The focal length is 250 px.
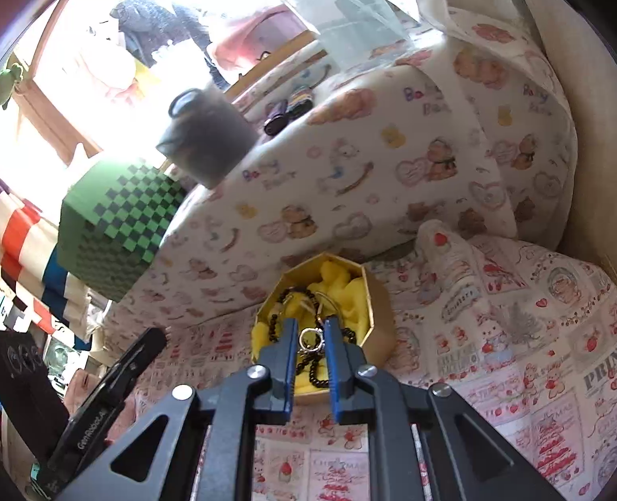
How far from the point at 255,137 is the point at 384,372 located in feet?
0.696

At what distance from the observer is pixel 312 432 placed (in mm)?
157

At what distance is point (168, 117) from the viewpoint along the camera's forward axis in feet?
0.506

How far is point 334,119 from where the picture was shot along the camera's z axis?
0.146m

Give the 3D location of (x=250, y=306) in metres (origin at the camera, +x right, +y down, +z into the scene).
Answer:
(-0.079, 0.076, 0.320)

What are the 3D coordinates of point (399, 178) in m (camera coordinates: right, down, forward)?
(0.071, -0.057, 0.176)

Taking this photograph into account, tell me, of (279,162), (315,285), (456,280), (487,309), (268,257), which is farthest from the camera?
(268,257)

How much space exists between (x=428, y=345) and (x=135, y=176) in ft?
1.179

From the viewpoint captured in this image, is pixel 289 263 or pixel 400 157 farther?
pixel 289 263

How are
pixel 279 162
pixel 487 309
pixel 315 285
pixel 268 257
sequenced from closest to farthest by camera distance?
pixel 487 309
pixel 279 162
pixel 315 285
pixel 268 257

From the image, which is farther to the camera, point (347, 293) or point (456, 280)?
point (347, 293)

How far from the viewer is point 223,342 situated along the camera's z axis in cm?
30.5

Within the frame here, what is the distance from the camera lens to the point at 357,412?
0.203 feet

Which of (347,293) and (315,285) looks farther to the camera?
(315,285)

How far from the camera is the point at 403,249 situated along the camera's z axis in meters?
0.224

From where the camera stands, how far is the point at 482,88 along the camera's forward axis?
11.0 cm

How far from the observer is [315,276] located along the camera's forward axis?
23.3cm

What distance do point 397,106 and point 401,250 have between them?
0.136 metres

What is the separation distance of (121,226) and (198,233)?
0.316 feet

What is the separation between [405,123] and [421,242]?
0.099 meters

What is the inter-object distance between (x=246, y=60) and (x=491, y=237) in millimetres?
377

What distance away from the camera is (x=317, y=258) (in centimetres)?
22.2

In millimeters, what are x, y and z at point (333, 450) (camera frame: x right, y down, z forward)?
(19, 150, 137)
